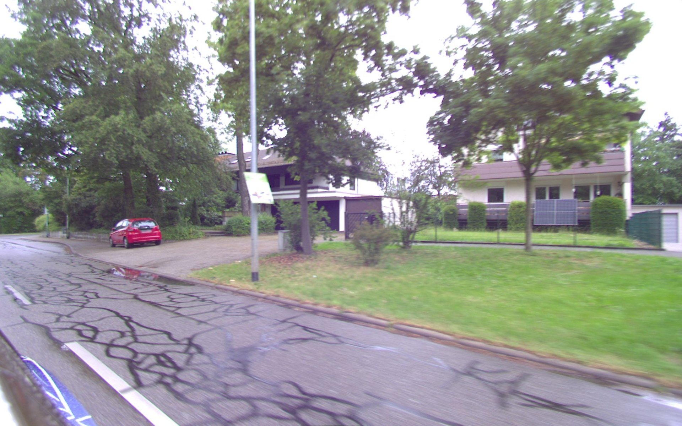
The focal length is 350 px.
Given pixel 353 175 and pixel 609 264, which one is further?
pixel 353 175

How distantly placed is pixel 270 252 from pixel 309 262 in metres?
4.10

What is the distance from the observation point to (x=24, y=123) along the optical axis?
22.9 metres

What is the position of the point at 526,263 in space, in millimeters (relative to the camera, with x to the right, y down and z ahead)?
(4864, 1289, 9040)

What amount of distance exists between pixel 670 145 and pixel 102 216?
57.7 m

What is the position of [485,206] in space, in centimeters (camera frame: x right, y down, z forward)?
(1032, -37, 2446)

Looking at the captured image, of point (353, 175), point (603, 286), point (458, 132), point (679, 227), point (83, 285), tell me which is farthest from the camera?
point (679, 227)

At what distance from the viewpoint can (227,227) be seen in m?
23.6

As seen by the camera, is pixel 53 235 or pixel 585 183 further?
pixel 53 235

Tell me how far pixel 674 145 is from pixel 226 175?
48861 millimetres

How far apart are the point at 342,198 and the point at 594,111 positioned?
1710 centimetres

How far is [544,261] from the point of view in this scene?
927 cm

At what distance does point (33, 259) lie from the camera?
1477cm

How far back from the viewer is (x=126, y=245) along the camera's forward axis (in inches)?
711

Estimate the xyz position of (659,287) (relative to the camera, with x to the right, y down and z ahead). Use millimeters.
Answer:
(6011, 1358, 6576)

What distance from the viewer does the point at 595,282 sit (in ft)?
23.3

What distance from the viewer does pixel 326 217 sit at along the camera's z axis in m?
12.7

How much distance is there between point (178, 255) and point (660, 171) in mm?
45372

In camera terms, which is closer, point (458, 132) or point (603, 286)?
point (603, 286)

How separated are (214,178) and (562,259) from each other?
1894 centimetres

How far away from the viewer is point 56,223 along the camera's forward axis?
3571 cm

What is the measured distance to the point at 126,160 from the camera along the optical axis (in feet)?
53.3

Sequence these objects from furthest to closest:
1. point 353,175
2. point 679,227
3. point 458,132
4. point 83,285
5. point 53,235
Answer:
point 53,235, point 679,227, point 353,175, point 458,132, point 83,285
